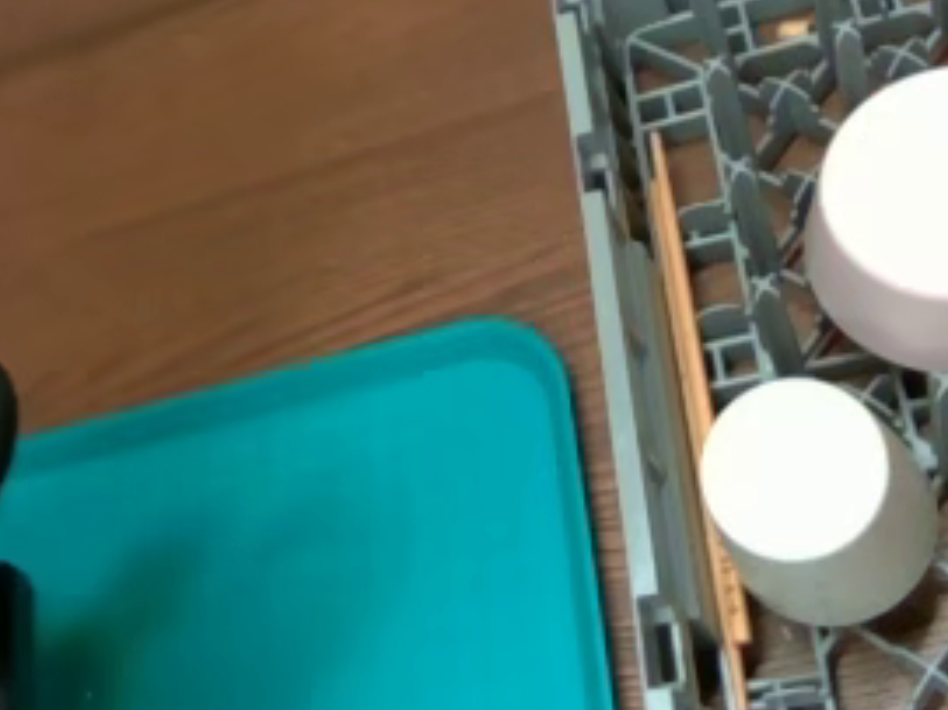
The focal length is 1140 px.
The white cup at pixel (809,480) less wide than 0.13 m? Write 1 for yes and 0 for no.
1
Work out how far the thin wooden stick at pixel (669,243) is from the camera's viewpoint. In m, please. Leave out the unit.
0.511
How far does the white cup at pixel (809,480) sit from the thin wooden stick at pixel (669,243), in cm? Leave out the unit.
19.3
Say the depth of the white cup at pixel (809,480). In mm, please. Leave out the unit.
338
